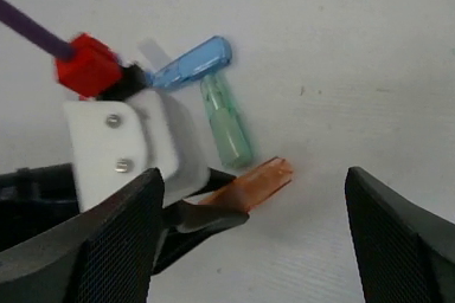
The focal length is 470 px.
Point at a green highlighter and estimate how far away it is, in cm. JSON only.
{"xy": [235, 153], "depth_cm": 37.1}
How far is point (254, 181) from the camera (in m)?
0.336
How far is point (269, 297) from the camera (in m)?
0.352
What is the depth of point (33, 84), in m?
0.544
